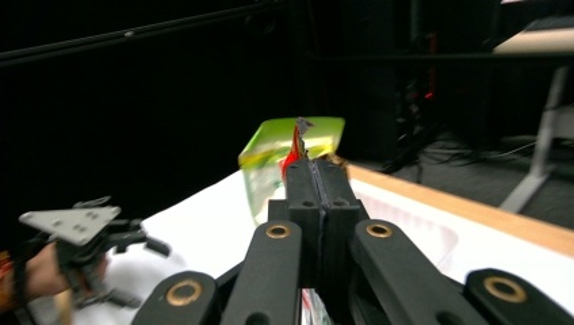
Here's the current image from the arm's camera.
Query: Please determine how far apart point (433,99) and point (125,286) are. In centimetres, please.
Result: 205.8
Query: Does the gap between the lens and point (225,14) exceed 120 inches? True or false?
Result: False
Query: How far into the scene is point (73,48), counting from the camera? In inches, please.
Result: 37.5
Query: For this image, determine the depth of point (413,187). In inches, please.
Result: 22.2
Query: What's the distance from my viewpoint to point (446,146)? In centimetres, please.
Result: 192.2
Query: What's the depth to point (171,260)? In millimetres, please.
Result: 485
